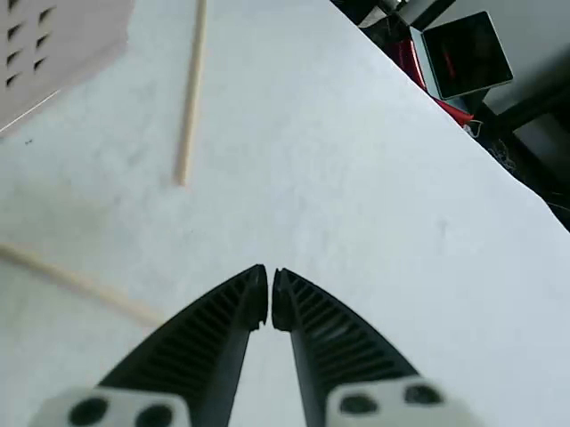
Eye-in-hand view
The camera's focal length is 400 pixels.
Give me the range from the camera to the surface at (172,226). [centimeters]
Looks like 23.5 centimeters.
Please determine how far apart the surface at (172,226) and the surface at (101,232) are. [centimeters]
About 3.9 centimeters.
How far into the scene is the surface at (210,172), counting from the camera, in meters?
Its depth is about 0.262 meters.
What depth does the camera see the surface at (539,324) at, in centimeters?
Roughly 41.9 centimeters.
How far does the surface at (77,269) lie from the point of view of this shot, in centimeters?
Estimated at 20.1 centimeters.
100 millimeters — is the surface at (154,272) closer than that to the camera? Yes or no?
no
